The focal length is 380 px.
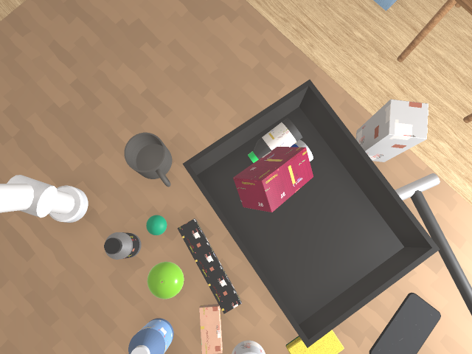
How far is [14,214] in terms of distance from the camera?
82.5 cm

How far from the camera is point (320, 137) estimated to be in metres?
0.85

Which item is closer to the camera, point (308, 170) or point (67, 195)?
point (308, 170)

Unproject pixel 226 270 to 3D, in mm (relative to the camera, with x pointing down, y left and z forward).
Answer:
(198, 21, 804)

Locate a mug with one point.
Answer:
[148,156]

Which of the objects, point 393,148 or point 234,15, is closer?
point 393,148

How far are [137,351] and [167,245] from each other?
0.23m

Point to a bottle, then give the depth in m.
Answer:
(276, 139), 0.763 m

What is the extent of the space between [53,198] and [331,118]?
54.0 cm

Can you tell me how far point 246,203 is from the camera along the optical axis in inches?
27.43

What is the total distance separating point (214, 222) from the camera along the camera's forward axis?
0.82 meters

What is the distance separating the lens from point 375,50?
1.67m

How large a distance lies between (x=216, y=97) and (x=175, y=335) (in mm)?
521

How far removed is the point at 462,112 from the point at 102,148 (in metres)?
1.49

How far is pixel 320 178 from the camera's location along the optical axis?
83.3cm

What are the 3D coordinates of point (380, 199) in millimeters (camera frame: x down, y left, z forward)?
(45, -293, 767)

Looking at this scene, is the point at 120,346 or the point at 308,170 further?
the point at 120,346

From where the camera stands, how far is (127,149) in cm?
76.9

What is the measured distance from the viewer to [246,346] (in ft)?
2.39
